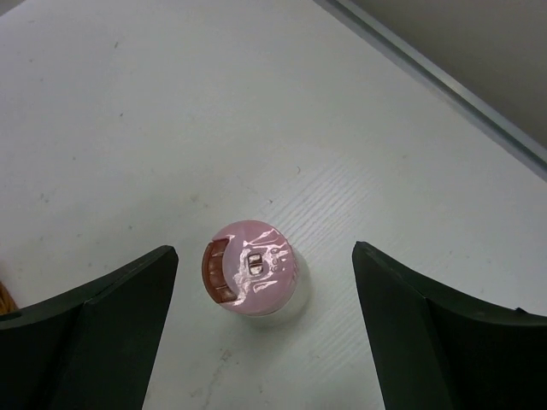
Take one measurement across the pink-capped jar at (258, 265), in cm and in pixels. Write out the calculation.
Physical size ≈ 4.4 cm
Opposite edges: (242, 315), (272, 227)
Size in pixels = √((272 − 242)² + (315 − 227)²) = 93 px
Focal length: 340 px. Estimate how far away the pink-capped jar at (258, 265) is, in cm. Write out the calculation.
Distance from the camera = focal length × physical size ÷ size in pixels = 340 × 4.4 ÷ 93 = 16.1 cm
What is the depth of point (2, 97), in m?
0.35
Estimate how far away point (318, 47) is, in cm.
33.3
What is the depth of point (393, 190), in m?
0.28
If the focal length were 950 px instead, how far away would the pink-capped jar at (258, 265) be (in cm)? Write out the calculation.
Distance from the camera = focal length × physical size ÷ size in pixels = 950 × 4.4 ÷ 93 = 44.9 cm
